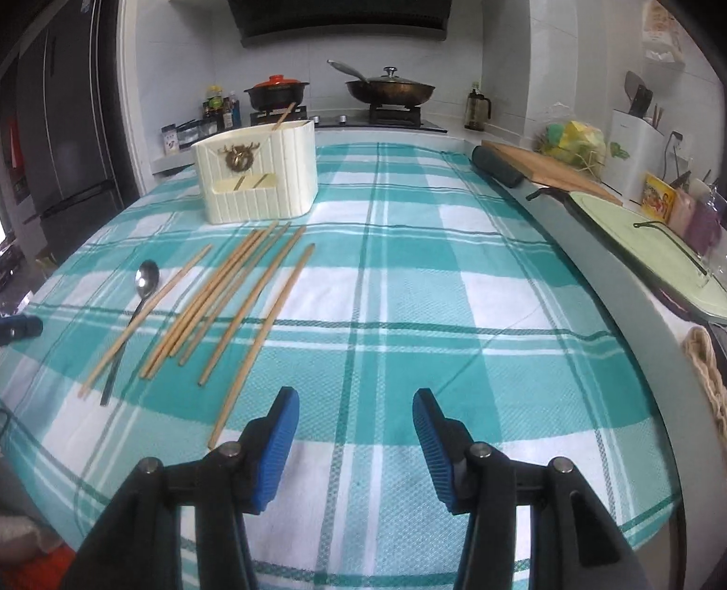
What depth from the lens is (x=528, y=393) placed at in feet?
0.55

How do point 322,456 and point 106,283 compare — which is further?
point 106,283

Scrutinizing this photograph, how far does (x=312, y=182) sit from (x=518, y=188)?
0.34 meters

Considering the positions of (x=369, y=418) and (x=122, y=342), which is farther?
(x=122, y=342)

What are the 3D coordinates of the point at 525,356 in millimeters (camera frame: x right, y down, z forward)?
(124, 45, 193)

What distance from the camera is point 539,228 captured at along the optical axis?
37.7 centimetres

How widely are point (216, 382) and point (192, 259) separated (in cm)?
18.9

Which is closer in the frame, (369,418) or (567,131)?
(369,418)

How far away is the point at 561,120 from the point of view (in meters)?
0.59

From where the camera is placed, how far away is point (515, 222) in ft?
1.28

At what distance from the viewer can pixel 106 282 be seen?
0.893ft

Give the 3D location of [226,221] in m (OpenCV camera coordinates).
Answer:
(-0.193, -0.108, 0.370)

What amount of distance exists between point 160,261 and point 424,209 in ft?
1.20

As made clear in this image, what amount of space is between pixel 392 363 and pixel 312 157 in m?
0.33

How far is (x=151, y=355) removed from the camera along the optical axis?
0.19 metres

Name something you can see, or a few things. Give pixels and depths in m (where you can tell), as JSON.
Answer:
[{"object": "cutting board", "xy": [543, 167], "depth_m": 0.412}, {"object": "pale green tray", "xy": [651, 254]}]

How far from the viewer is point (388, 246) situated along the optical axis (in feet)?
1.02

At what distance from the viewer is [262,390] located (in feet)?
0.57
